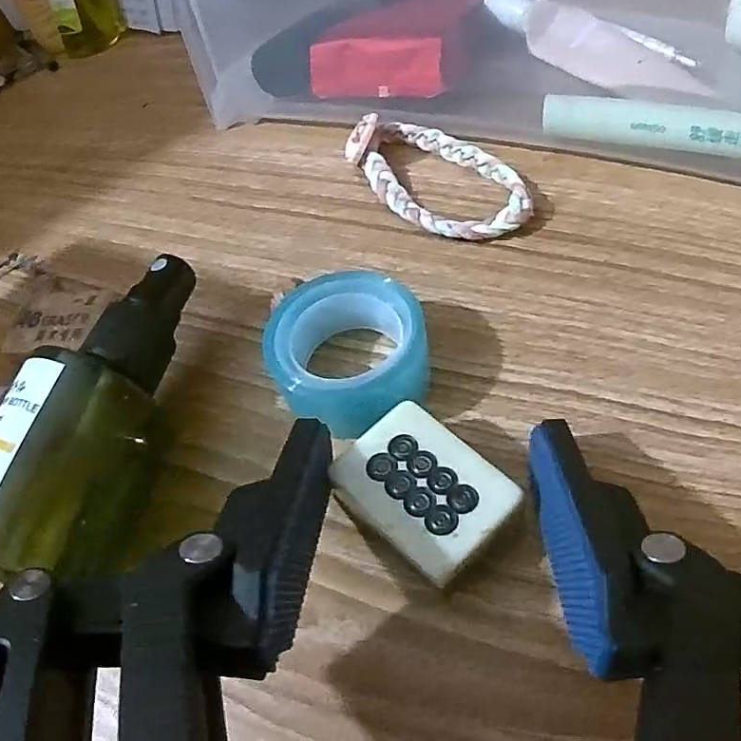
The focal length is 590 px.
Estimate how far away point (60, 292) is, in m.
0.182
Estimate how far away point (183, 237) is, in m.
0.193
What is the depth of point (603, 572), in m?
0.071
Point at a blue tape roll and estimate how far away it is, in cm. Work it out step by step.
Location: (338, 302)
Endpoints: (279, 390), (420, 307)
Size in pixels = √((420 − 279)² + (390 − 307)²) = 164 px
True size ≈ 3.8 cm
Depth = focal length × true size ÷ size in pixels = 590 × 3.8 ÷ 164 = 13.7 cm
